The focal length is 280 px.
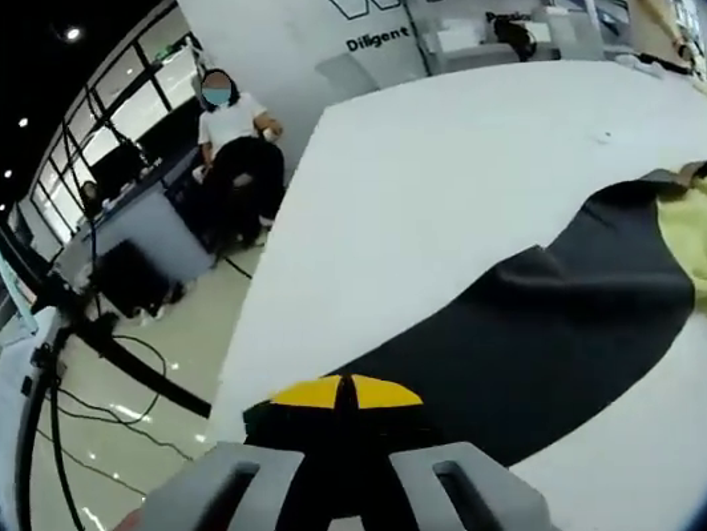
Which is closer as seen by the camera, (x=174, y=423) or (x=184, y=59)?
(x=174, y=423)

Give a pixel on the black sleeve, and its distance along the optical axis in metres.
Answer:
(552, 325), 0.139 metres

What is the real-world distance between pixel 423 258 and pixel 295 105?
2.27 meters

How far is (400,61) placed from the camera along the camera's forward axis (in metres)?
1.88

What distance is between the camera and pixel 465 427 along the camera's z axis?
123 mm

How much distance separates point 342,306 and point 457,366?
0.10m

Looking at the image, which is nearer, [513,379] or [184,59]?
[513,379]

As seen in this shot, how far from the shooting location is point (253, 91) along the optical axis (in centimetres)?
184.2

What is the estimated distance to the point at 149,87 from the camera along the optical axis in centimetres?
214.0

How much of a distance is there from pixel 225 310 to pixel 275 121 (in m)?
1.18

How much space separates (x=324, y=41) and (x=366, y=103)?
1.74 metres

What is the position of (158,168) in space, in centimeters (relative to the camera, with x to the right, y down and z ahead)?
(-150.8, -73.7, 171.2)

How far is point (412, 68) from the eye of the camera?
1905 mm

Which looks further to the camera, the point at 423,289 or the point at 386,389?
the point at 423,289

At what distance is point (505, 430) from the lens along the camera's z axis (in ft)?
0.37

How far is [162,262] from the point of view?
65.68 inches

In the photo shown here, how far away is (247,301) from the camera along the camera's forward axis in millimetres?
260

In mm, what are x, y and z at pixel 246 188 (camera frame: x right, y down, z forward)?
(-630, -451, 1538)
